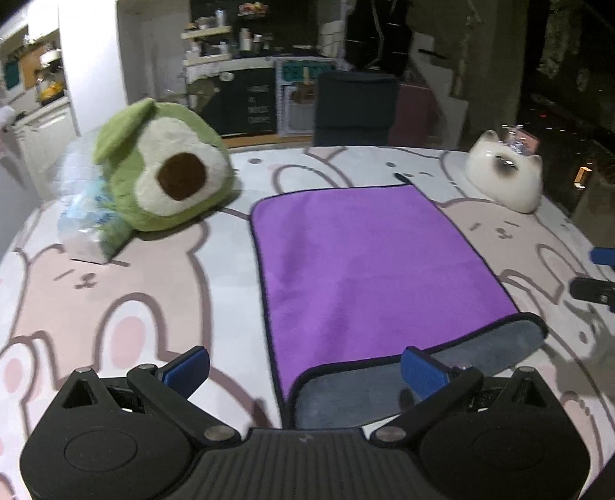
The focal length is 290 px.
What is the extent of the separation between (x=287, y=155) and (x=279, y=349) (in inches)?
16.31

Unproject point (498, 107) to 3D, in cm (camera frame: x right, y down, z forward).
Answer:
(195.0, -153.5, 225.8)

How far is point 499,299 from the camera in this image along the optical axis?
0.967 feet

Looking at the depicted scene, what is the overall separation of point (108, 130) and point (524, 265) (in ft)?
2.028

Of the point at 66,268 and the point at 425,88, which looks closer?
the point at 66,268

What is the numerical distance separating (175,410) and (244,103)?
2.124 meters

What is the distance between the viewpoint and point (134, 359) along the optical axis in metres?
0.227

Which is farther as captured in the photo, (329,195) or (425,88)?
(425,88)

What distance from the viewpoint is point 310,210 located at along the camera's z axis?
1.313 ft

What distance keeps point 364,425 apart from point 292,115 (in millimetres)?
2044

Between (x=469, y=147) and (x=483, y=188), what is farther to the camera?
(x=469, y=147)

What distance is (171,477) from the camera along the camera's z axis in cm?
3.8

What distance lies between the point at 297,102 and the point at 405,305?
1.915 m

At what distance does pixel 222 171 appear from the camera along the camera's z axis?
0.385 m

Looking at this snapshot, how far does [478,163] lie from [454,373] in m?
0.536

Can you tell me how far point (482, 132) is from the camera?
2624 mm

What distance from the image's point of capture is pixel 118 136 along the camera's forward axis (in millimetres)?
286

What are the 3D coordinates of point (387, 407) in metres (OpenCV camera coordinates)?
(0.064, 0.123, 0.199)

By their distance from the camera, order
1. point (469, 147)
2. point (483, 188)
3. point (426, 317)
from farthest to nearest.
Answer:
1. point (469, 147)
2. point (483, 188)
3. point (426, 317)

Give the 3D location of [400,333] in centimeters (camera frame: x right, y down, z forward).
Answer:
(8.8, 7.8, 25.8)

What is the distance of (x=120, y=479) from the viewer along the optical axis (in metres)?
0.033

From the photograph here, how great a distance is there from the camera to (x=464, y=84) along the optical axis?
75.92 inches

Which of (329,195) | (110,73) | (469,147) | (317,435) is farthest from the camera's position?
(469,147)
